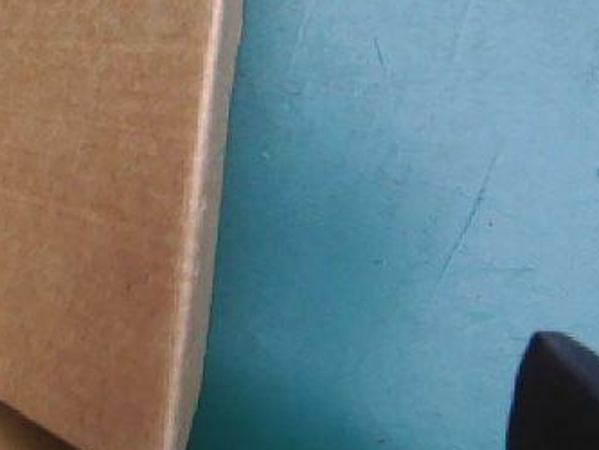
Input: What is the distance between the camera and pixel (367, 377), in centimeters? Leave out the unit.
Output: 29.0
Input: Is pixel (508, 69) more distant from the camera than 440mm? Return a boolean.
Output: false
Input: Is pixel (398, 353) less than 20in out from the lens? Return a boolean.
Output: true
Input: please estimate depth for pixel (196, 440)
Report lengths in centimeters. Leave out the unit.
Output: 29.1
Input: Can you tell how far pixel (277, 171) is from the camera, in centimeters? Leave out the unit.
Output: 28.5
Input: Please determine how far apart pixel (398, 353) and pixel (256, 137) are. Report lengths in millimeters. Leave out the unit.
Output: 82
